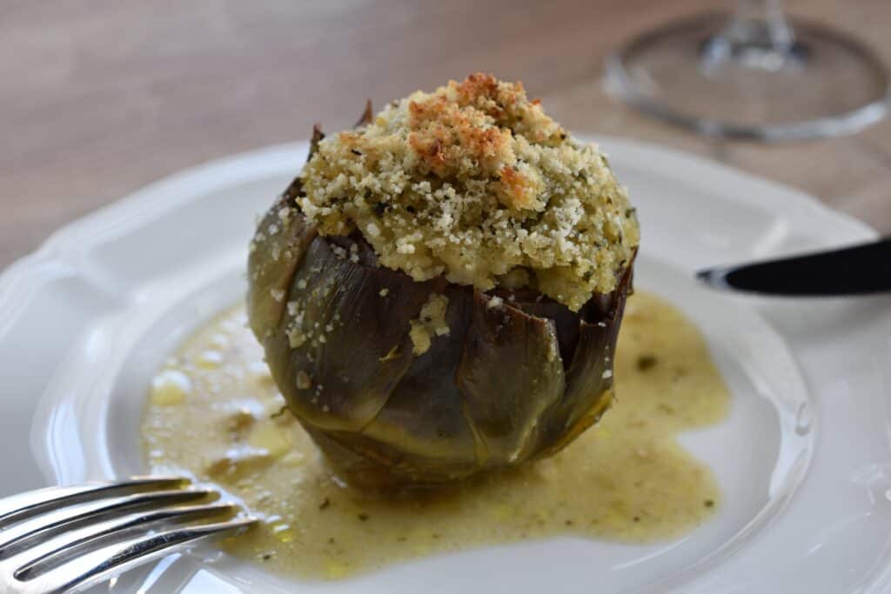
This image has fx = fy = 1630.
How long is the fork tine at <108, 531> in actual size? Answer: Roughly 0.049 m
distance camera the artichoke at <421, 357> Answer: Roughly 0.352 m
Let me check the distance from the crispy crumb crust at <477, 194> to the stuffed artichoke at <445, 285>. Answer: Roughly 0.021 m
